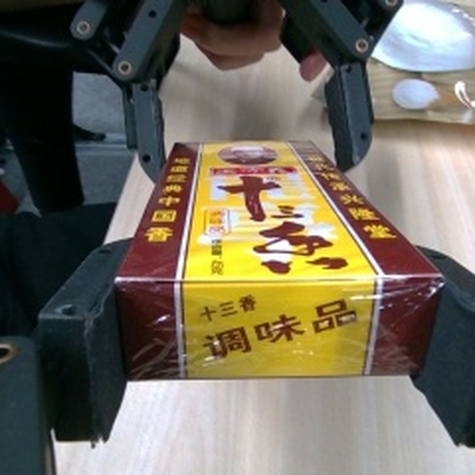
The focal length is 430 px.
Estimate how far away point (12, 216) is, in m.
0.370
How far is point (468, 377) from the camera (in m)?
0.071
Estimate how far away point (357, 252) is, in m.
0.085
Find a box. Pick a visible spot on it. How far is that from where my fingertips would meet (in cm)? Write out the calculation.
Where the fingertips would meet: pixel (256, 270), depth ~ 11.2 cm
Box: pixel (278, 284), depth ~ 7.6 cm
Ahead = object depth - fingertip depth = 7.6 - 11.2 = -3.6 cm
Right of the fingertips ~ 0.1 cm
Down from the fingertips ~ 0.0 cm
Distance = sqrt(ahead**2 + right**2 + down**2) = sqrt((-3.6)**2 + 0.1**2 + 0.0**2) = 3.6 cm
